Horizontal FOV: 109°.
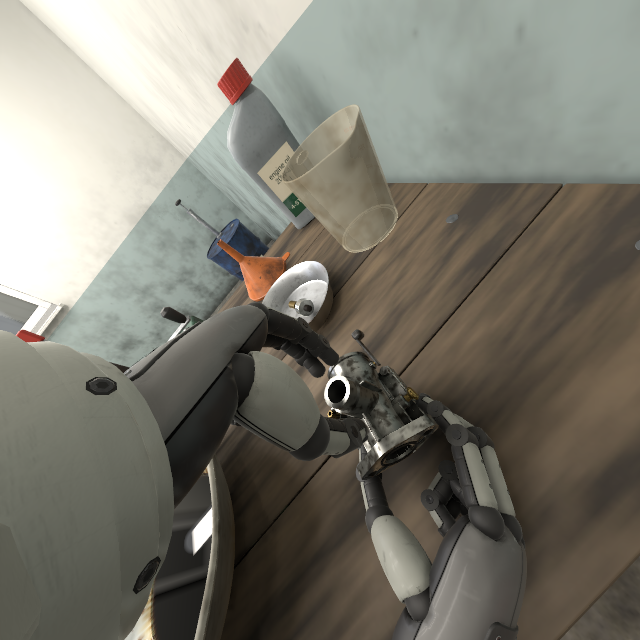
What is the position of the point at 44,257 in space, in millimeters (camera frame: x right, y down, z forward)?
(-2240, -508, 1847)

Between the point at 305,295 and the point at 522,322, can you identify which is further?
the point at 305,295

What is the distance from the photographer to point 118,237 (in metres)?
2.014

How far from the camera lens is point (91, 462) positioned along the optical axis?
0.096ft

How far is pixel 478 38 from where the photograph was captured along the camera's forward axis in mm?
195

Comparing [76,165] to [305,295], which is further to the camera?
[76,165]

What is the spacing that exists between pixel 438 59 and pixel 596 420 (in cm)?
33.8

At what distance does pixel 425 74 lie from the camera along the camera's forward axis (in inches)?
9.57

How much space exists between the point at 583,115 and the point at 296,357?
31.0 centimetres

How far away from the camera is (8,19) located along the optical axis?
4.407 ft

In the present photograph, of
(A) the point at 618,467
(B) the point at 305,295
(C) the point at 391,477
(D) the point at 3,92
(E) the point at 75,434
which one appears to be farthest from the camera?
(D) the point at 3,92

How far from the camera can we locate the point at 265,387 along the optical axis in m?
0.073

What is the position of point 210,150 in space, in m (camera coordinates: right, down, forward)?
(-0.563, -0.872, 1.168)

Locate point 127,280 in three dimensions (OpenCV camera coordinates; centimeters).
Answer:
(-185.1, -38.0, 218.5)

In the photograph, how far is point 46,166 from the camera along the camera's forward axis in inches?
64.93

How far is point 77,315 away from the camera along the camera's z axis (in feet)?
6.945

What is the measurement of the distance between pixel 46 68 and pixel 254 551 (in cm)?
282.2

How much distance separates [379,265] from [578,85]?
217 millimetres

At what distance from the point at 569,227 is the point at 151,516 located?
32.6 centimetres

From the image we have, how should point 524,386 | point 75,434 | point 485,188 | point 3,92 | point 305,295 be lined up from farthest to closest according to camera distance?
point 3,92, point 305,295, point 485,188, point 524,386, point 75,434

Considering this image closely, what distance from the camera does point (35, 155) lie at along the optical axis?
5.264ft

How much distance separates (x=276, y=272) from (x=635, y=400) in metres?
0.461

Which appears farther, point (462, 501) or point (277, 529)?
point (277, 529)
